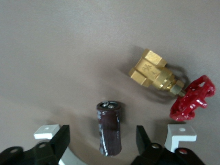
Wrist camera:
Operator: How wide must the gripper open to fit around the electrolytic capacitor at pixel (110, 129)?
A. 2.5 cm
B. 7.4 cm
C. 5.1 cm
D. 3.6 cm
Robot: A. 2.5 cm
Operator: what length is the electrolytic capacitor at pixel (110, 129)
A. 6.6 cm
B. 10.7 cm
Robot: A. 6.6 cm
